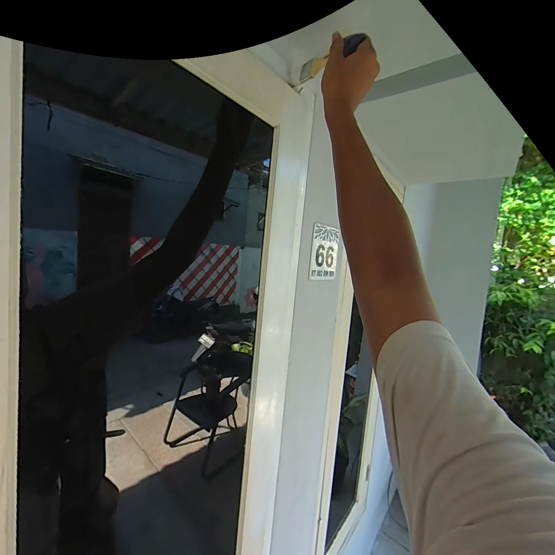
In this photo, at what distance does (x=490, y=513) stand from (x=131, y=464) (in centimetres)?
272.8

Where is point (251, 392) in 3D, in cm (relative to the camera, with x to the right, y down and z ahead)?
(-5.5, 24.5, 56.7)

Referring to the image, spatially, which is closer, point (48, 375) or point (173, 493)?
point (48, 375)

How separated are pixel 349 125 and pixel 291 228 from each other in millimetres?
239

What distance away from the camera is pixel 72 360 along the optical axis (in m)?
0.624

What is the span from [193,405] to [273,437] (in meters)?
1.946

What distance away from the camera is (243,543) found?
603 mm

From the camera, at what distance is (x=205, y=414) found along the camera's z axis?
2224mm

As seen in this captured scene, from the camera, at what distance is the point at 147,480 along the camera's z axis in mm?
1874

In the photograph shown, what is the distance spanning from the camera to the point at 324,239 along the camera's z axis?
72.5 centimetres

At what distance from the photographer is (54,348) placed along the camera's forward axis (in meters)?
0.595

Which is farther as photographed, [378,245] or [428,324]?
[378,245]

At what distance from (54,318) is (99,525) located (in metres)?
0.540

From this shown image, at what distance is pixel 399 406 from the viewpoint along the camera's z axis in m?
0.230

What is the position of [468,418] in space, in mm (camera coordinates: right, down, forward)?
(137, 101, 191)

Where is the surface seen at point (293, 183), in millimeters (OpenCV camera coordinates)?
(34, -201, 571)

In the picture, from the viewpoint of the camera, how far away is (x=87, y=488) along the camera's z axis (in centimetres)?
64.1

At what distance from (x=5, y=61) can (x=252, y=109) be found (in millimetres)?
316

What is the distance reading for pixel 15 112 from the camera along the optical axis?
25.2 centimetres

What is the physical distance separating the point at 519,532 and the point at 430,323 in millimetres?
143

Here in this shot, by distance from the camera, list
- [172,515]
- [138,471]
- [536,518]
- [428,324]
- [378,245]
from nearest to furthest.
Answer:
[536,518]
[428,324]
[378,245]
[172,515]
[138,471]

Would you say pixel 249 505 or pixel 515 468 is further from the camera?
pixel 249 505

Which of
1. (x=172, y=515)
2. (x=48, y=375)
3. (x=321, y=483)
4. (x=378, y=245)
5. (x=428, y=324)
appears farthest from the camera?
(x=172, y=515)
